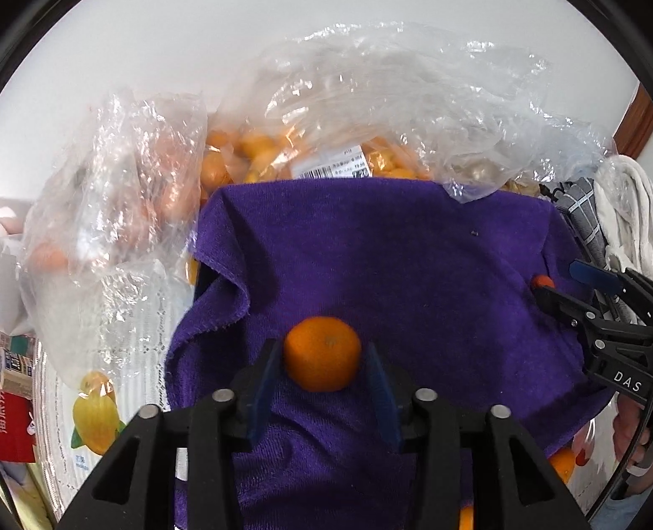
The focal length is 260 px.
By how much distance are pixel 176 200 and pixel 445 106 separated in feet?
0.750

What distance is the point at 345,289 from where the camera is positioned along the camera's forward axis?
0.538 ft

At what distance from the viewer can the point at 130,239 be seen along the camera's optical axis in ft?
0.460

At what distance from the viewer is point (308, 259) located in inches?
6.83

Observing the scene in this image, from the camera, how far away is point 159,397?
0.121m

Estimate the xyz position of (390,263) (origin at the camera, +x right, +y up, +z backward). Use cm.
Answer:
(4.4, 0.1, -17.6)

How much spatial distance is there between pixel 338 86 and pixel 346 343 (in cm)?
18.6

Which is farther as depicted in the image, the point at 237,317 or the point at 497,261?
the point at 497,261

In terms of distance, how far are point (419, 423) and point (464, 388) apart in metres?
0.094

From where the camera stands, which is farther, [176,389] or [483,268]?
[483,268]

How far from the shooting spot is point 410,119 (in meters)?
0.183

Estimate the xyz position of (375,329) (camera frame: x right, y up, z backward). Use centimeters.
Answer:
(2.9, -3.9, -15.1)

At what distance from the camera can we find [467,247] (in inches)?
7.42

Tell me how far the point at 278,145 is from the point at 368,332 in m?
0.138

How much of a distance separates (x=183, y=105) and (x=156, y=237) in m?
0.107

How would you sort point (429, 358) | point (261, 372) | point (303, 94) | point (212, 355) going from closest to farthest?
point (261, 372), point (212, 355), point (429, 358), point (303, 94)

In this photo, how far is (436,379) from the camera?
13.6cm

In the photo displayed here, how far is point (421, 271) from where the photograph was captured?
6.84 inches

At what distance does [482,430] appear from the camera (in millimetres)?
58

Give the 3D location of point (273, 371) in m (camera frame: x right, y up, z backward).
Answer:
(-0.021, -0.042, -0.095)

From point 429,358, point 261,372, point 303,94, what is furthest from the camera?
point 303,94

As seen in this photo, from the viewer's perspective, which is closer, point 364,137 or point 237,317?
point 237,317

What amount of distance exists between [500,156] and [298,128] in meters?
0.180
